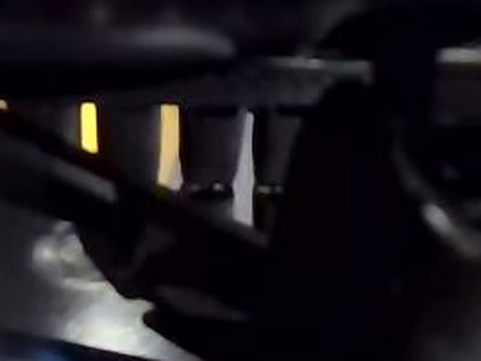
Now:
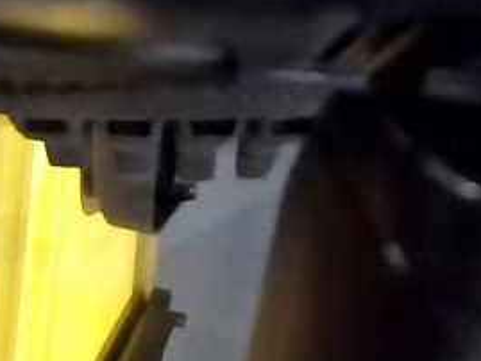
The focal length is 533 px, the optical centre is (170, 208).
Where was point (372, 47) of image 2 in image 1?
on the gripper
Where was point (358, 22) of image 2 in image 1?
on the gripper
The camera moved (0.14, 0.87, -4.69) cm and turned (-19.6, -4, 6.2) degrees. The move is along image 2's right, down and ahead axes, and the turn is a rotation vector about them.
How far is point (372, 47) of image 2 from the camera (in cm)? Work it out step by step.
Same point in image 1: it moves with the camera, so can't triangulate
Depth ≈ 5.4 cm
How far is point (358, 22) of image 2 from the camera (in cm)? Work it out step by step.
Same point in image 1: it moves with the camera, so can't triangulate
Depth ≈ 5.0 cm
